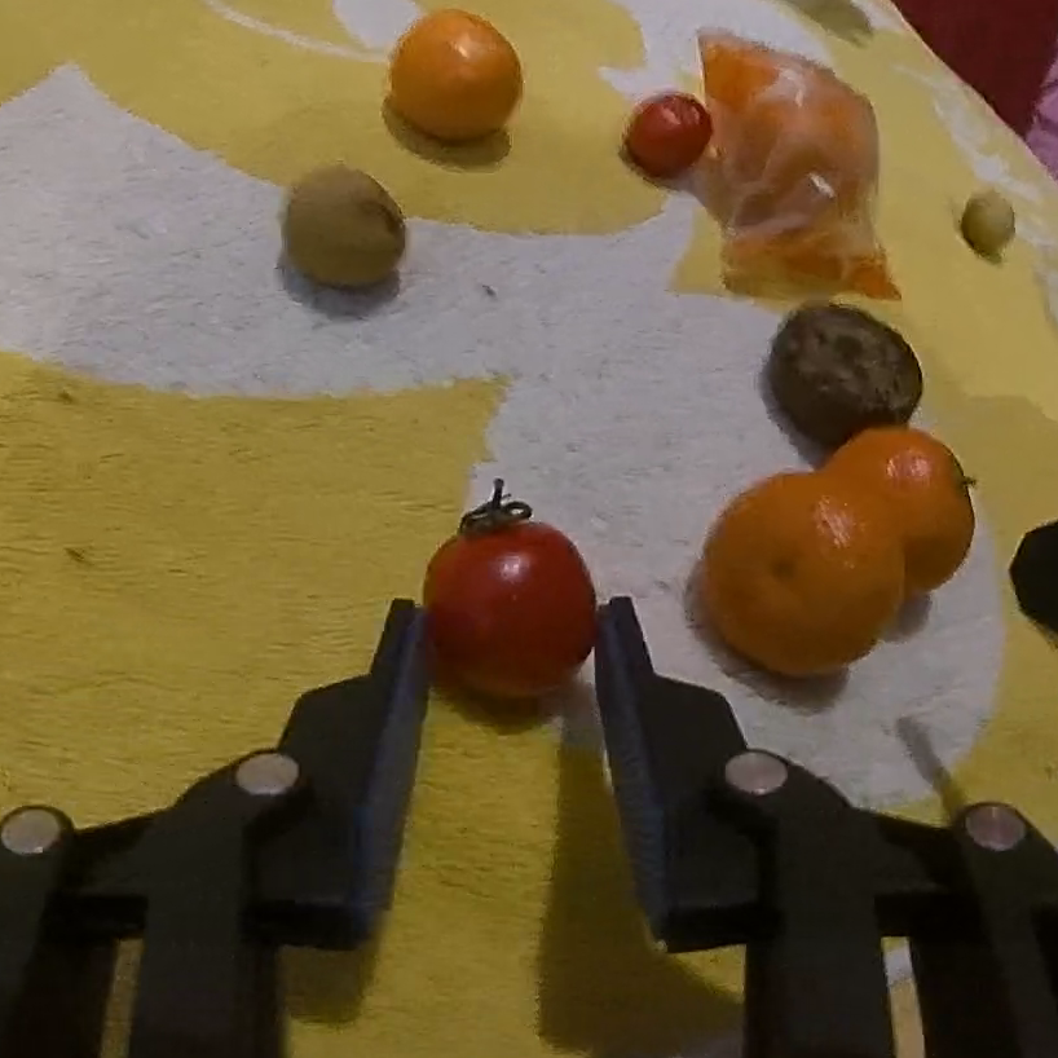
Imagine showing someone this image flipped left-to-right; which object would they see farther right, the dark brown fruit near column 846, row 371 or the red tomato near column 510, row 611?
the red tomato

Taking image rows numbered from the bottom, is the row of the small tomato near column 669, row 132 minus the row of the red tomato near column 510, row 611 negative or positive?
positive

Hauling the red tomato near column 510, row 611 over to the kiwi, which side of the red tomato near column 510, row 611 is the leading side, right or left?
left

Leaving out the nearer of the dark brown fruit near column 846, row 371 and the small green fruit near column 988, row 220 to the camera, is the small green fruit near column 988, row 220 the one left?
yes

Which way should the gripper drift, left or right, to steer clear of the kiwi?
right

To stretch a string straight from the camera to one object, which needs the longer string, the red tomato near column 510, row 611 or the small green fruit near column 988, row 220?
the small green fruit

